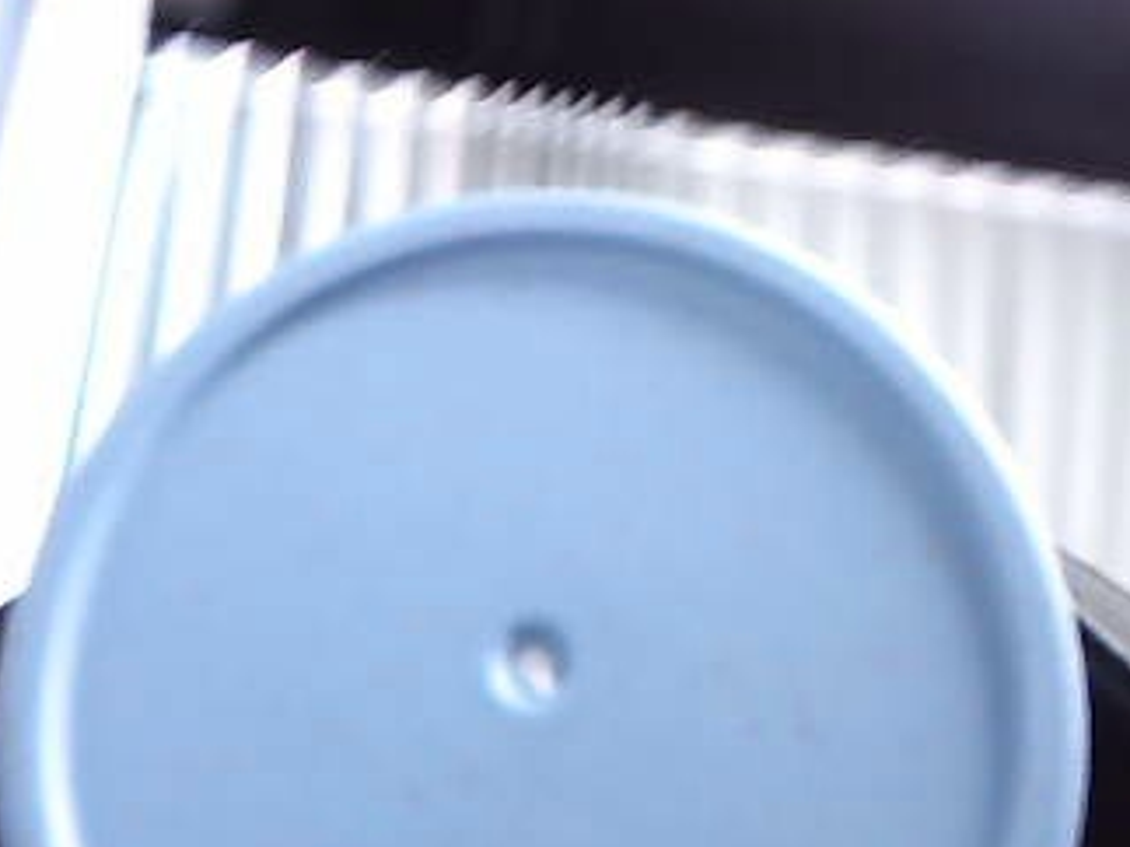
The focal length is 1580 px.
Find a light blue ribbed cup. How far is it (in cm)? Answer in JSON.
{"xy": [540, 677], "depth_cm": 8.6}
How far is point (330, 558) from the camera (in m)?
0.088
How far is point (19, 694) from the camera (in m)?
0.084
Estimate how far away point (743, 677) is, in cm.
8.6
